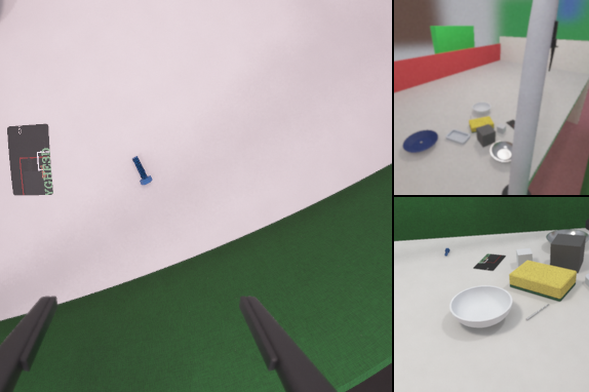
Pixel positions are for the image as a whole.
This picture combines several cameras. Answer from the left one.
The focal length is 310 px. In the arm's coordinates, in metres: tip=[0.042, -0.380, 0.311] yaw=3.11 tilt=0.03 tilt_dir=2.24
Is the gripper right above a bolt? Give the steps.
Bolt: pixel (142, 171)
Where the gripper would land: (143, 174)
Error right in the image ~ -0.002 m
Error up in the image ~ 0.003 m
Image right, in the arm's axes = (cos(yaw), sin(yaw)) = (cos(3.11), sin(3.11)) = (-1.000, 0.032)
Image up, in the arm's axes = (-sin(yaw), cos(yaw)) = (-0.032, -1.000)
Move = error right * image right + error up * image up = -0.002 * (-1.000, 0.032) + 0.003 * (-0.032, -1.000) = (0.002, -0.003) m
Target = tip + move = (0.042, -0.380) + (0.002, -0.003) = (0.044, -0.383) m
Length of the move = sqrt(0.002**2 + (-0.003)**2) = 0.004 m
Lined up (within 0.02 m)? 0.004 < 0.02, so yes
